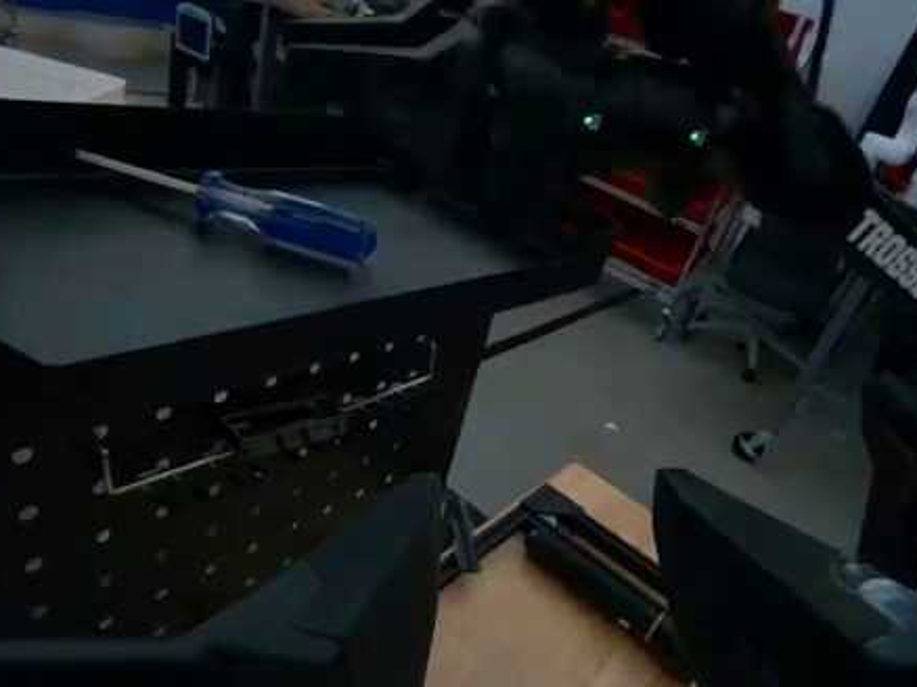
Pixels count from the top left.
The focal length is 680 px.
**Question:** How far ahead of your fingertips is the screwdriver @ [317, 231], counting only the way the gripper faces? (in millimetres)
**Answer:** About 256 millimetres, forward only.

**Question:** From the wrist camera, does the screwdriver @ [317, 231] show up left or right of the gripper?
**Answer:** Left.

